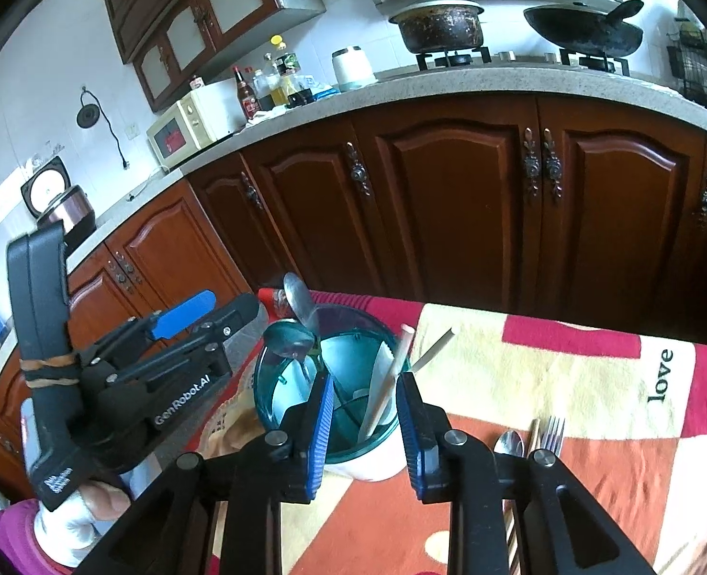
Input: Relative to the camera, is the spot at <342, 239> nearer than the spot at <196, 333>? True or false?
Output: False
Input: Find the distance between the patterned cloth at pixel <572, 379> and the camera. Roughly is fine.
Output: 9 in
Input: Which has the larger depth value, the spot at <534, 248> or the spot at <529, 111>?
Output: The spot at <534, 248>
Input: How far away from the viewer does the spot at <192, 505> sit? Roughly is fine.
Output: 2 in
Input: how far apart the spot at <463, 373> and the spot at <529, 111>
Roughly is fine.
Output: 19 in
